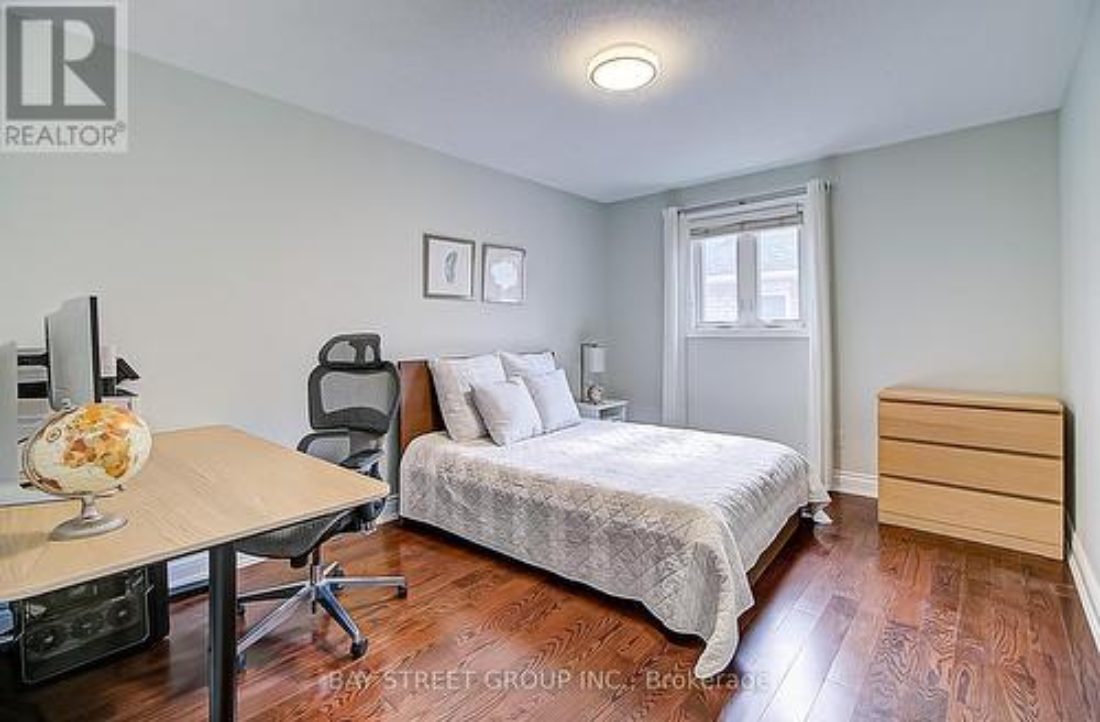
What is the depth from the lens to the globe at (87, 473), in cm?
101.4
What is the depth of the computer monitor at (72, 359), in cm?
130.0
